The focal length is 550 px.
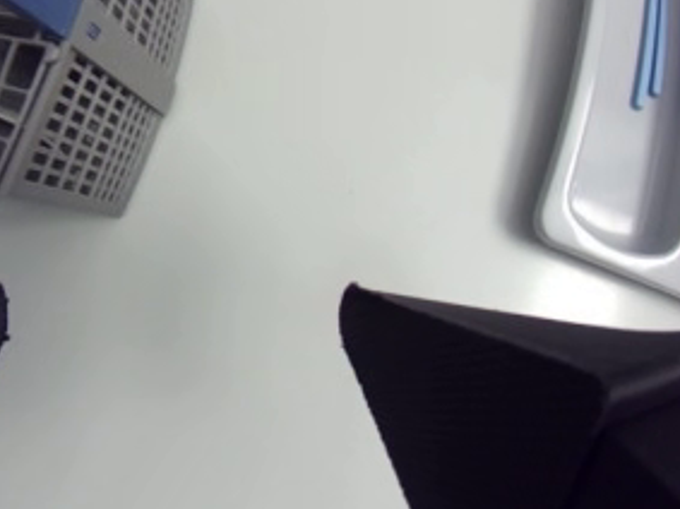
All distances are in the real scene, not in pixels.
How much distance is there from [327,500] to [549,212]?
0.594ft

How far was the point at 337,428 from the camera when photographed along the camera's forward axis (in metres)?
0.278

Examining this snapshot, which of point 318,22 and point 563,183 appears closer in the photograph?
point 563,183

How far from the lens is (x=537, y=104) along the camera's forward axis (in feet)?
0.909

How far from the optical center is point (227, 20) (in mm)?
284

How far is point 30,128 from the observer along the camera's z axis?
0.542 feet

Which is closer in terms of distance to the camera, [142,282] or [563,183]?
[563,183]

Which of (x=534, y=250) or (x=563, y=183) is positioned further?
(x=534, y=250)

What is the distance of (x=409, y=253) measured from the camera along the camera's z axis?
278 mm

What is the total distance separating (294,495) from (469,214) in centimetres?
17.2

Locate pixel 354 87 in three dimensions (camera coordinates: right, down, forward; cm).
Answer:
(1.0, -8.7, 28.1)

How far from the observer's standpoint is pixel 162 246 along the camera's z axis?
0.283m

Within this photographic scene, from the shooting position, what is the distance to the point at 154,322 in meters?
0.282

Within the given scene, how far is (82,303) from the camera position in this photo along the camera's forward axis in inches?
11.18

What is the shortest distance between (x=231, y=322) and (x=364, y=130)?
0.121 metres

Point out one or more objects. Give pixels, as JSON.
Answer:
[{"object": "organizer", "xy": [587, 116]}]

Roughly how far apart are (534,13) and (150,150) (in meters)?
0.233

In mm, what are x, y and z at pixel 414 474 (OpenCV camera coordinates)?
(15, 37, 88)
